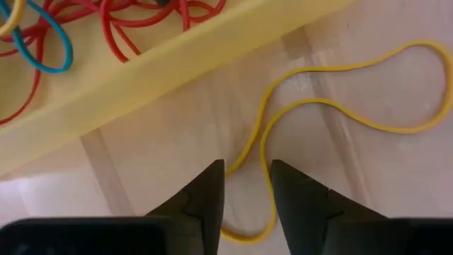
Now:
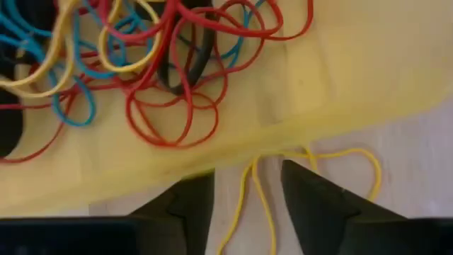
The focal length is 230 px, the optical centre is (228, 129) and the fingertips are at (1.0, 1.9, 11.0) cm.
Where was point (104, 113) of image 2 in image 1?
[84, 54]
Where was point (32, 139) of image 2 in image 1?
[7, 98]
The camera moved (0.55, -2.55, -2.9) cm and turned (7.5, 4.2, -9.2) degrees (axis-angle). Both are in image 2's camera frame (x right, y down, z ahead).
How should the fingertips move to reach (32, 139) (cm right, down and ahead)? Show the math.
Match in image 1: (7, 98)
Lens distortion: small
With the camera's turn undone = (7, 98) rotated by (-7.5, -4.2, 9.2) degrees = (-17, 89)
Shift in y = 89 - 139 = -50 px
Pixels from centre = 89 - 129 = -40 px
Depth = (focal length · move down - pixels from centre · move ahead) / shift = (230 · (-2.55) - (-40) · (-2.9)) / (-50) = (-586.5 - 116) / (-50) = -702.5 / (-50) = 14.1 cm
Right of the camera ≈ -12.2 cm
Down from the camera ≈ 0.6 cm
From the fingertips = (right, down, depth) - fingertips = (-12.2, 0.6, 14.1) - (1.0, 1.9, 11.0) = (-13.2, -1.3, 3.1) cm
Between the fingers? no
